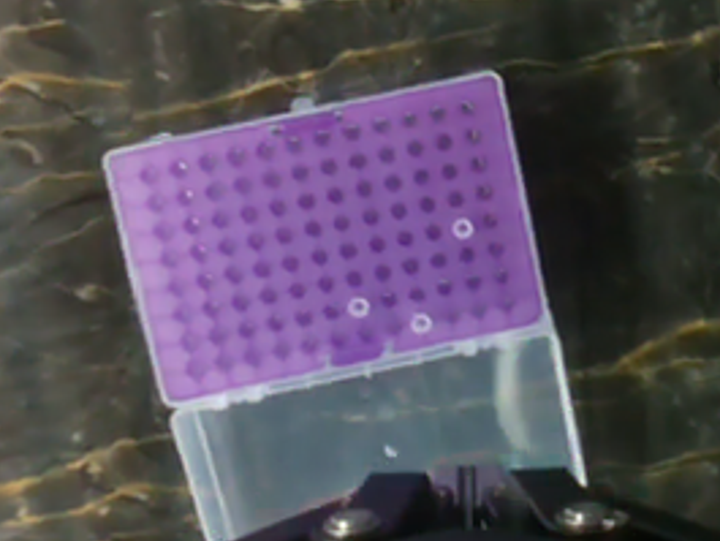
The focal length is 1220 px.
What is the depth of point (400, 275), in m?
0.38
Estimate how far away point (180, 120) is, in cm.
41.5
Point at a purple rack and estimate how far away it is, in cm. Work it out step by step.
Location: (324, 224)
Opposite edges: (132, 281), (523, 200)
Apparent size = √((523 − 132)² + (281 − 200)²) = 399 px
Physical size ≈ 12.2 cm
Depth = focal length × physical size / apparent size = 1220 × 12.2 / 399 = 37.3 cm
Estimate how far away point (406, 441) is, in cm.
43.1
